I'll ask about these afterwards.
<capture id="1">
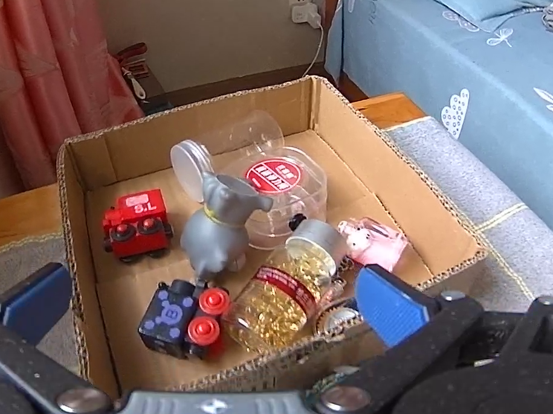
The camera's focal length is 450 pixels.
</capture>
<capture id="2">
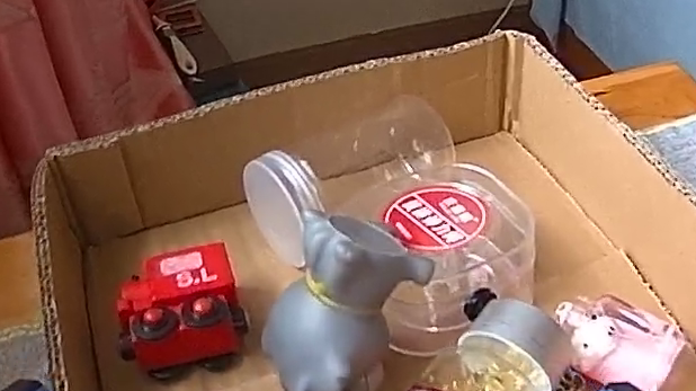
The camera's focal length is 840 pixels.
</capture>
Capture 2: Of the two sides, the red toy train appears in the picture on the left.
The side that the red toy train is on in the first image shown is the left.
